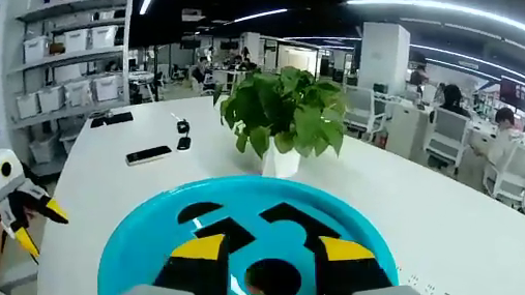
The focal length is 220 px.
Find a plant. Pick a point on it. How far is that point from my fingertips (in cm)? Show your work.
Where the fingertips would meet: at (282, 229), depth ≈ 12.8 cm
Plant: at (291, 108), depth ≈ 51.4 cm
Ahead = object depth − fingertip depth = 51.4 − 12.8 = 38.6 cm
Right of the fingertips ≈ 5.4 cm
Down from the fingertips ≈ -13.4 cm
Distance = √(ahead² + right² + down²) = √(38.6² + 5.4² + (-13.4)²) = 41.2 cm
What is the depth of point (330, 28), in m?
5.133
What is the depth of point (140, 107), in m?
1.387
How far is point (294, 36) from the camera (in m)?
5.470
